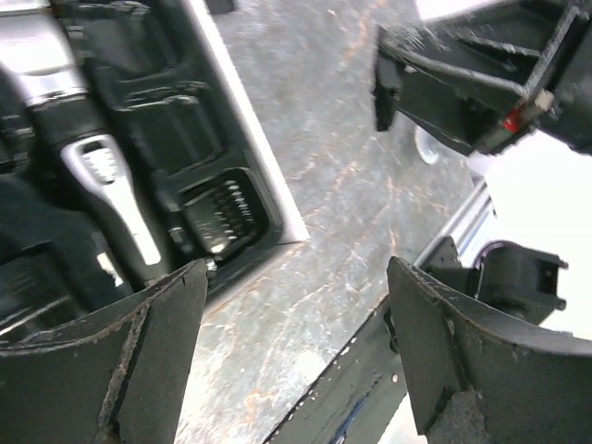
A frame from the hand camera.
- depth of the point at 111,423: 7.4 cm.
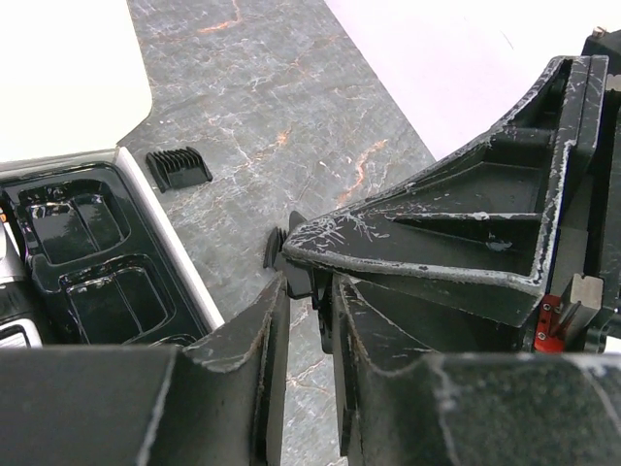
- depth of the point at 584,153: 11.1 cm.
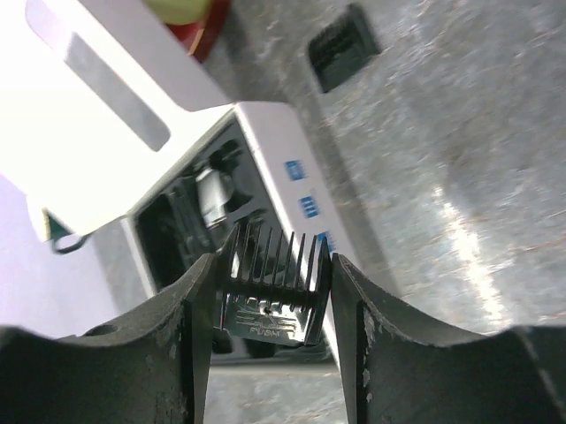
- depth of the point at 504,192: 19.8 cm.
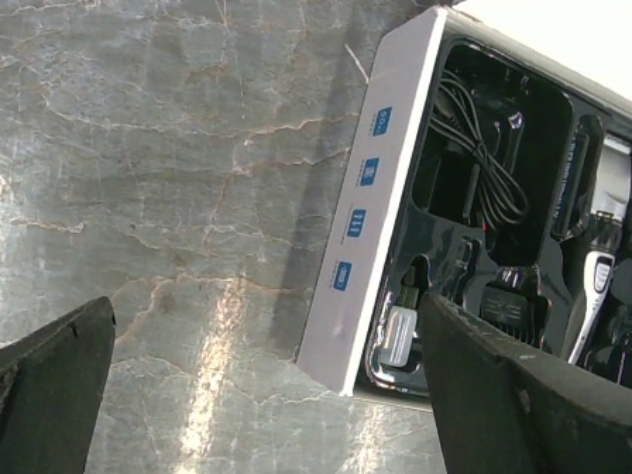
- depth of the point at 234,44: 30.3 cm.
